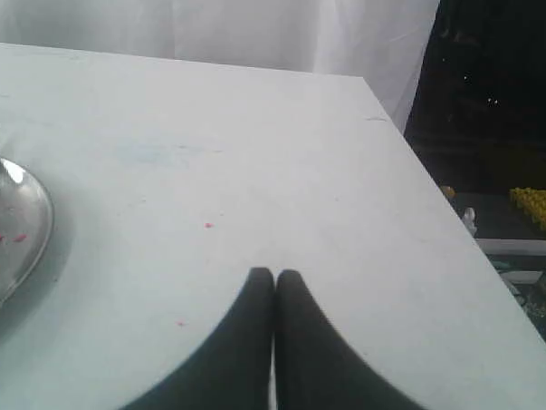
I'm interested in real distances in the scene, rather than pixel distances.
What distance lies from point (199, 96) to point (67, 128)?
0.565 ft

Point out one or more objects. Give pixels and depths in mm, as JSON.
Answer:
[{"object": "plate", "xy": [14, 247], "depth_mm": 336}]

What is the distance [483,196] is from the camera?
1.580 meters

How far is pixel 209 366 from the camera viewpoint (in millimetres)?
72

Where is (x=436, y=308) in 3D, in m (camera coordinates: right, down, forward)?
(0.122, 0.077, 0.340)

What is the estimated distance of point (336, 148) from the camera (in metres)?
0.517

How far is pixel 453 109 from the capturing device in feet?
5.947

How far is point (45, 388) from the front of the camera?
263 millimetres

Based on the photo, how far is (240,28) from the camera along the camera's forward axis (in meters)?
0.688

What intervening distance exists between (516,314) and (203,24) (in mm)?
574

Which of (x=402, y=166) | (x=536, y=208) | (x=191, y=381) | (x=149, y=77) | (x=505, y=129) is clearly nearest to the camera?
(x=191, y=381)

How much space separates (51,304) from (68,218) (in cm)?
9.1

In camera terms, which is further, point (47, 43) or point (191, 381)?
point (47, 43)

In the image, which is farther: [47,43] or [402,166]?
[47,43]

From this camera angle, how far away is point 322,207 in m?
0.425

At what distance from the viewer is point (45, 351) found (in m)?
0.281

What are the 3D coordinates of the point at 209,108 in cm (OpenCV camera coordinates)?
(-8.1, -12.3, 56.4)

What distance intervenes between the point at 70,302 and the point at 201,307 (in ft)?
0.290
